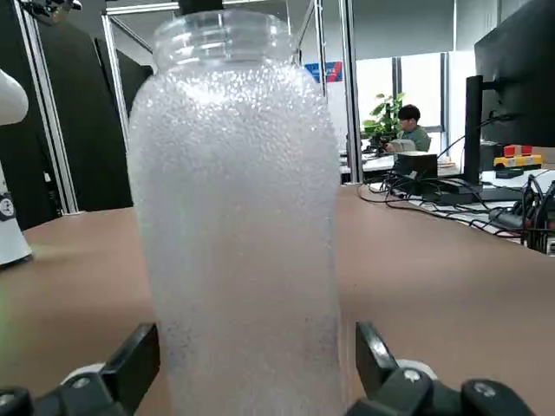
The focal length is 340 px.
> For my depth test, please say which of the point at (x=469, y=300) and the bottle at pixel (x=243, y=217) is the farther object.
point at (x=469, y=300)
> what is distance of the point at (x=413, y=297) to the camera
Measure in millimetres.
401
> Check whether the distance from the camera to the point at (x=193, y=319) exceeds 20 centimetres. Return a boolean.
false
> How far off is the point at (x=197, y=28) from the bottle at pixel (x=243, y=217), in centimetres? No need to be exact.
6
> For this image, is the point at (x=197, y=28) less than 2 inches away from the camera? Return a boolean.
false
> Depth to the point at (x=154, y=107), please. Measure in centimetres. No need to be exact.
11
